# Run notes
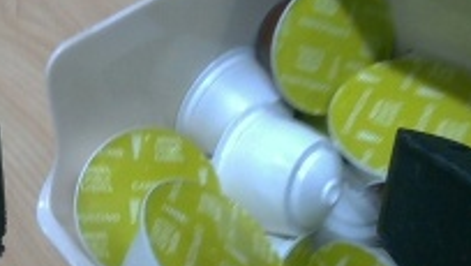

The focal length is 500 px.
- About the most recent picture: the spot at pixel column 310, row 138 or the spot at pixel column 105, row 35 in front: the spot at pixel column 105, row 35
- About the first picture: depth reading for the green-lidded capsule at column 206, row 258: 14.0 cm
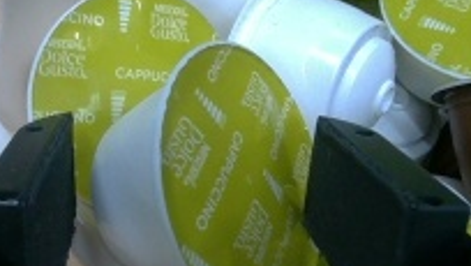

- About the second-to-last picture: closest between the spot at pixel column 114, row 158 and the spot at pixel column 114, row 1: the spot at pixel column 114, row 158
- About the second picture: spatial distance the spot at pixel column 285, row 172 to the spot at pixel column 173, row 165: 2.7 cm
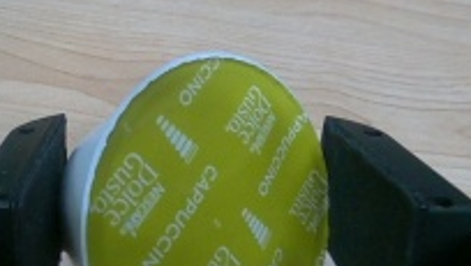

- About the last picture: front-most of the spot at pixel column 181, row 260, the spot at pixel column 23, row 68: the spot at pixel column 181, row 260
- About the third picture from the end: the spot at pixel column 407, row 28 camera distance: 20.8 cm
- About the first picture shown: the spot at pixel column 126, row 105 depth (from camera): 17.9 cm
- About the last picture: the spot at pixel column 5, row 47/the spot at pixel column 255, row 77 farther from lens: the spot at pixel column 5, row 47
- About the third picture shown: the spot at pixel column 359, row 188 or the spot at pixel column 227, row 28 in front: the spot at pixel column 359, row 188
